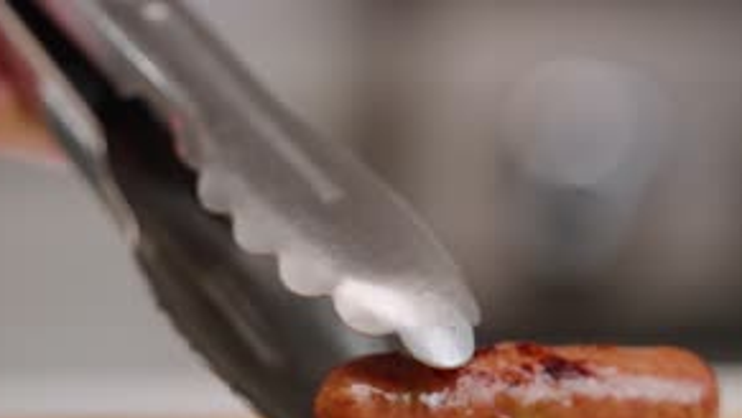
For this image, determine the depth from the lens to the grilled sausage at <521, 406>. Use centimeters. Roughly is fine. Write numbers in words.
sixty-two centimetres

